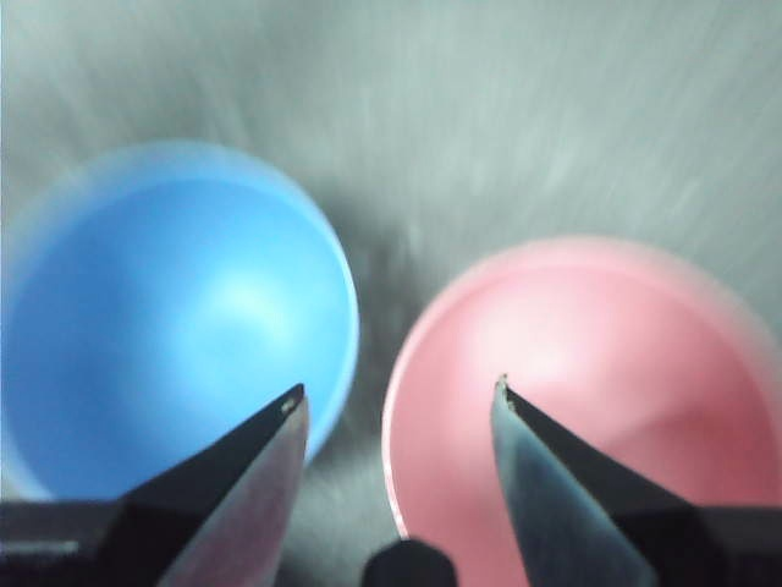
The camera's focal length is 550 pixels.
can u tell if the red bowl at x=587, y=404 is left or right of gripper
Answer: The red bowl at x=587, y=404? right.
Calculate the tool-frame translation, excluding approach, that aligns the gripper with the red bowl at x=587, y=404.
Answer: Go 8.8 cm to the right and 7.1 cm down.
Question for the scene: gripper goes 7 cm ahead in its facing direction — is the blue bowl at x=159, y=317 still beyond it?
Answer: Yes.
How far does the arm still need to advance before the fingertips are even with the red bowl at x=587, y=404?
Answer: Around 10.8 cm forward.
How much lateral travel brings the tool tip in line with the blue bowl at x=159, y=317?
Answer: Probably 11.5 cm to the left.
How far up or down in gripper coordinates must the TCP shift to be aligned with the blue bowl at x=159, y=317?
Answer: Move the gripper 3.5 cm down.
